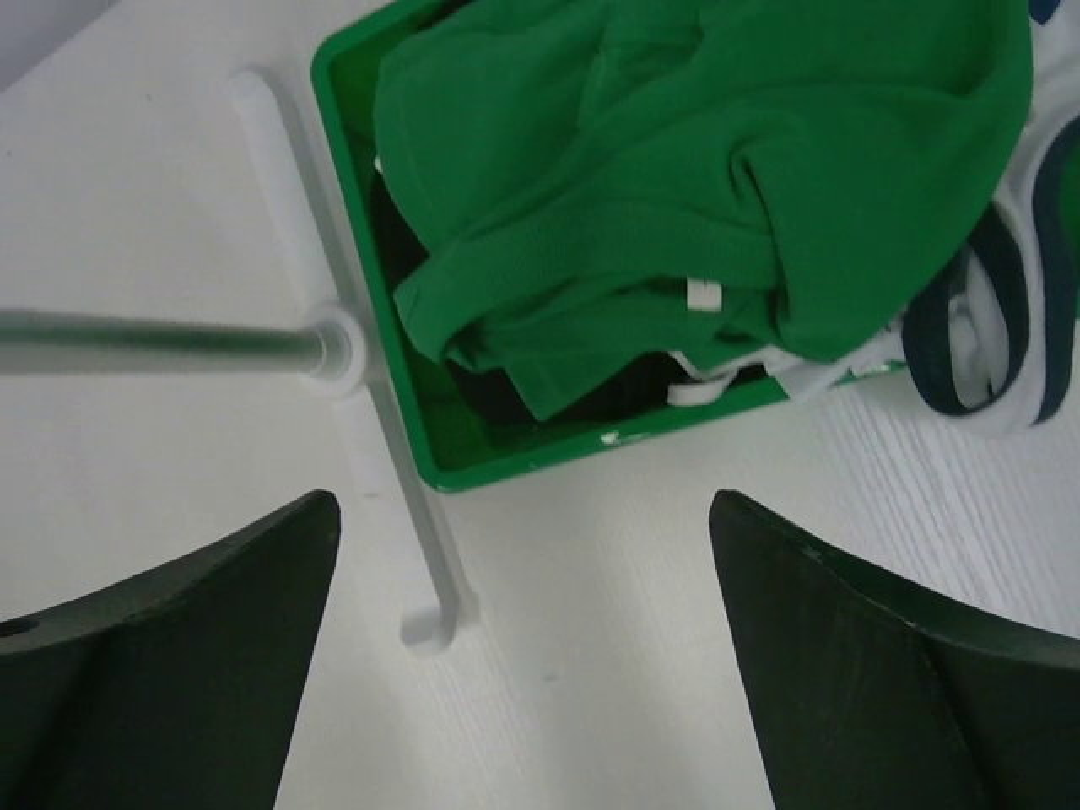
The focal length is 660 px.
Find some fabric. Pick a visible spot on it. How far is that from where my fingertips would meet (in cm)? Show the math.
Where the fingertips would meet: pixel (523, 500), depth ≈ 14.9 cm
Fabric: pixel (586, 156), depth ≈ 22.2 cm
Ahead = object depth - fingertip depth = 22.2 - 14.9 = 7.3 cm
Right of the fingertips ≈ 1.9 cm
Down from the fingertips ≈ -10.6 cm
Straight-line distance = sqrt(ahead^2 + right^2 + down^2) = sqrt(7.3^2 + 1.9^2 + (-10.6)^2) = 13.0 cm
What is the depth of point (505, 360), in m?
0.281
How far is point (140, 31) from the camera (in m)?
0.456
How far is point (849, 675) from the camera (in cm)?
8.4
